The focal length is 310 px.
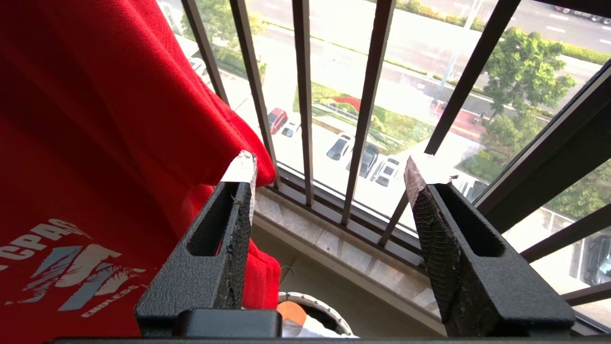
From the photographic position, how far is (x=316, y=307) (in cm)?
81.1

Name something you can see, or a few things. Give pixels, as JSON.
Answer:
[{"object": "garment", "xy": [95, 144]}]
